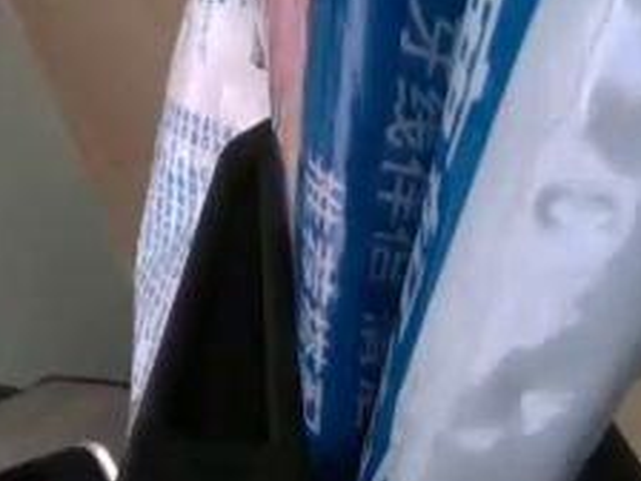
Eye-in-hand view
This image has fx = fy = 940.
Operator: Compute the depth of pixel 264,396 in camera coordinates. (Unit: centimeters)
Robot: Maybe 8.3 centimeters.
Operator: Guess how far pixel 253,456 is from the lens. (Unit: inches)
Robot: 3.0 inches.
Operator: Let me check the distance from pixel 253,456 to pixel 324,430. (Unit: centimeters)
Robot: Roughly 0.6 centimeters.
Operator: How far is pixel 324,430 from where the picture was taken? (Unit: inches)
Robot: It's roughly 3.1 inches from the lens.
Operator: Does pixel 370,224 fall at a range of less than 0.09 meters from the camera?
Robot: yep
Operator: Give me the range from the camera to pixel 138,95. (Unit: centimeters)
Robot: Around 45.3 centimeters.
